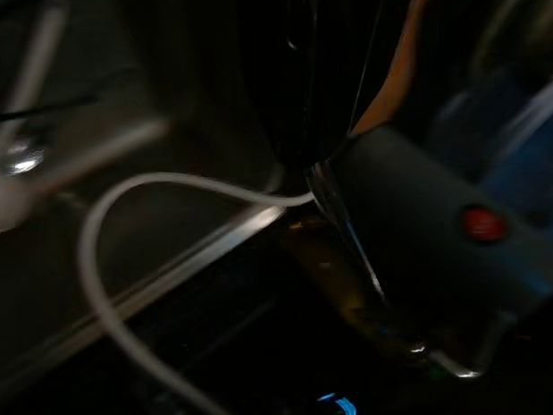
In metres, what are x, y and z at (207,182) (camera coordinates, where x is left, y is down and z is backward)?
(0.083, -0.030, -0.434)

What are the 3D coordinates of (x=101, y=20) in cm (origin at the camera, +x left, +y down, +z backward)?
(18.4, -19.7, -37.2)

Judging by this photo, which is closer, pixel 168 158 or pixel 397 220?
pixel 397 220

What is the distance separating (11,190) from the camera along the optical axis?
405mm

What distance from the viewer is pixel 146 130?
1.598 feet

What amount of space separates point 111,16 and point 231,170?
209mm

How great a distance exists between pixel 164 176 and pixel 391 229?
279 mm

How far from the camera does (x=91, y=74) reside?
40.7cm

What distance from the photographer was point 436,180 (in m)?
0.398

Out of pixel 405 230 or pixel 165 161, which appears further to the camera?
pixel 165 161

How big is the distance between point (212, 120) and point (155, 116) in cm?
9.2

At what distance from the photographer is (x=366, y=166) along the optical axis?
1.345ft

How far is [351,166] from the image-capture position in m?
0.417

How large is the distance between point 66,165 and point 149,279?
7.43 inches

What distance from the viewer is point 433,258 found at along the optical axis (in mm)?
373

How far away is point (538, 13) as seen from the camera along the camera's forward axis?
1.193 ft

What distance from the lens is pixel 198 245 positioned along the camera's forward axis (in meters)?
0.436

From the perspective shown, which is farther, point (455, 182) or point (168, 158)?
point (168, 158)

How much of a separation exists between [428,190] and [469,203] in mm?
43

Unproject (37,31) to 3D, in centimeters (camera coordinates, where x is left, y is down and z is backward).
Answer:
(22.7, -16.7, -33.5)

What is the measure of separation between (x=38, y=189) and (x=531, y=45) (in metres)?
0.589
